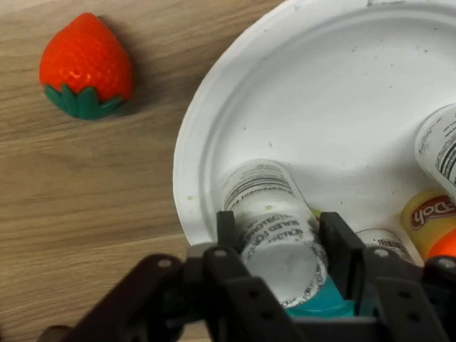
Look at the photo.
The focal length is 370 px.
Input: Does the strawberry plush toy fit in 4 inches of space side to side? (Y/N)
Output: Y.
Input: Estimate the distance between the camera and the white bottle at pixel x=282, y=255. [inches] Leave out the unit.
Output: 5.8
